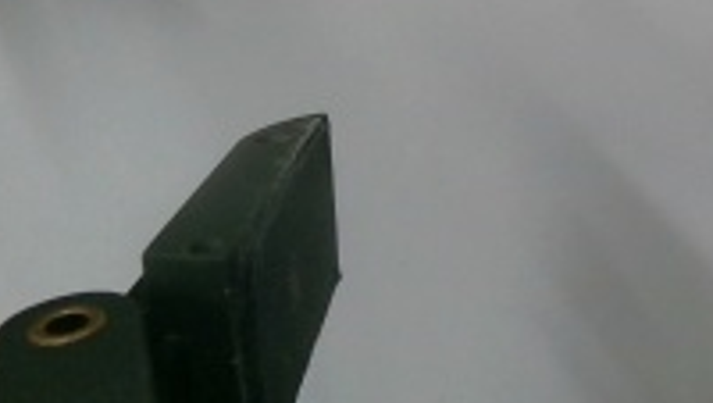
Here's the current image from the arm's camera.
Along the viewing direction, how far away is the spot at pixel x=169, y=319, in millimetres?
Close to 73 millimetres.

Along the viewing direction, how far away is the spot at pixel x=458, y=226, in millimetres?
Close to 172 millimetres.

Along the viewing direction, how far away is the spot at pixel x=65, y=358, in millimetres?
Close to 69 millimetres.

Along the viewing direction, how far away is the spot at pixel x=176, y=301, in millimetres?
Close to 72 millimetres.

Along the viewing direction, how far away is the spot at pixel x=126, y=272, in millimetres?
Close to 198 millimetres.

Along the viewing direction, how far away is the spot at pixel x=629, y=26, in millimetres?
Close to 180 millimetres.

